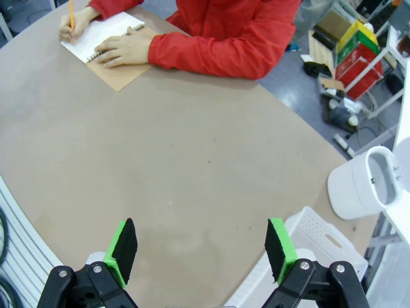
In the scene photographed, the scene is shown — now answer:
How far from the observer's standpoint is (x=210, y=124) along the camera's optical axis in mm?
498

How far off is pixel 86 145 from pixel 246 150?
33.4 centimetres

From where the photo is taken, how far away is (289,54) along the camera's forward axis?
76.76 inches

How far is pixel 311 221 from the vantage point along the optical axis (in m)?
0.395

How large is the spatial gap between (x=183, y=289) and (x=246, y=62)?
1.627 ft

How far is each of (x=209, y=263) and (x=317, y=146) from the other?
0.374m

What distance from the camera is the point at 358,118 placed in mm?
1823

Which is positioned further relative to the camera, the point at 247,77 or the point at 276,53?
the point at 247,77

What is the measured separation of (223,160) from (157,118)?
164 mm

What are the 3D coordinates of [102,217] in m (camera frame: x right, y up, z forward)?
(-0.189, -0.108, 0.393)

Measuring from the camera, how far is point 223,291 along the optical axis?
382mm

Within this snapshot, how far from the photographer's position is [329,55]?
205.7 cm

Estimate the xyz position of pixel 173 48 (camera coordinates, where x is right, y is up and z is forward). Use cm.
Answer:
(-7.1, 25.0, 48.3)

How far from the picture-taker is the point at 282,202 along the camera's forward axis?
18.22 inches

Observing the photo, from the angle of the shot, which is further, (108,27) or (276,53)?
(108,27)

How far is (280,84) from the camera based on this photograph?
177.5 cm

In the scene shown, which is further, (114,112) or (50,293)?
(114,112)

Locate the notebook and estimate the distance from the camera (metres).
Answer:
(105, 35), 0.539 metres
